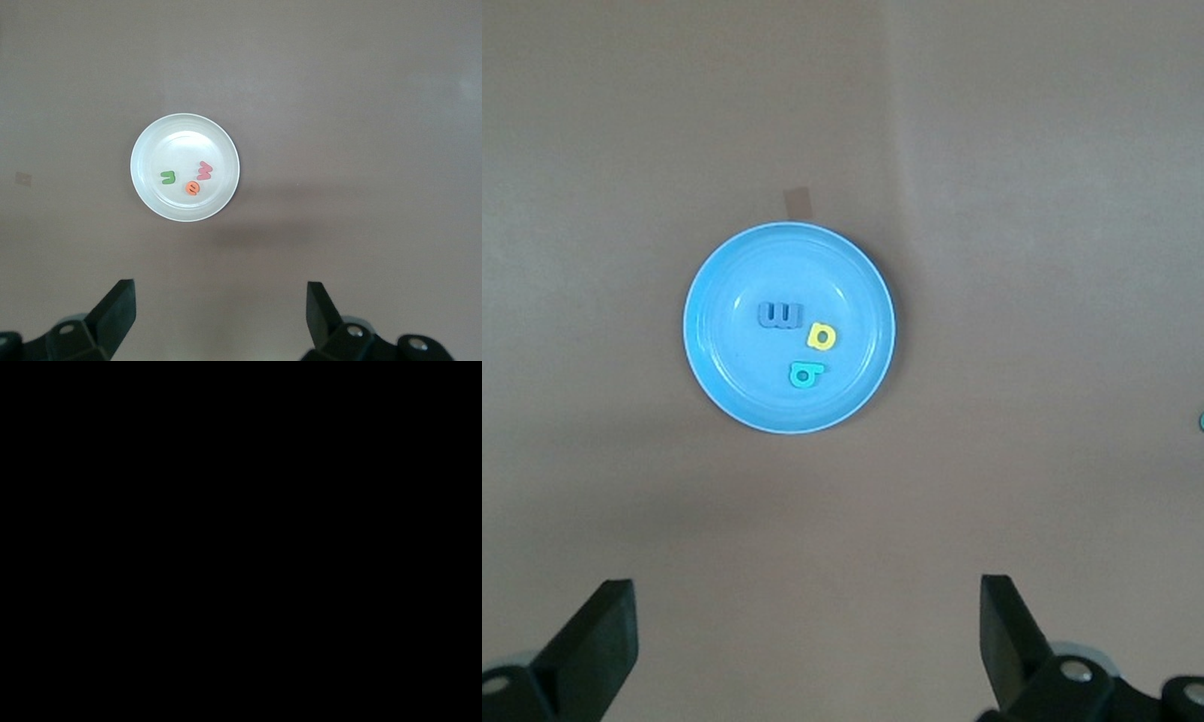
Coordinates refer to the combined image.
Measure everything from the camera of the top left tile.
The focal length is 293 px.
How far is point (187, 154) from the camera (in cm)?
54.6
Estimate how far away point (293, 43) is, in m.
0.519
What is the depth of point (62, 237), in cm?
57.3
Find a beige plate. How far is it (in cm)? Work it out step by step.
Position in the image: (166, 142)
Opposite edges: (130, 167), (239, 167)
Apparent span = 239 - 130 = 109 px
Physical span ~ 19.9 cm
Depth = focal length * physical span / apparent span = 293 * 19.9 / 109 = 53.5 cm
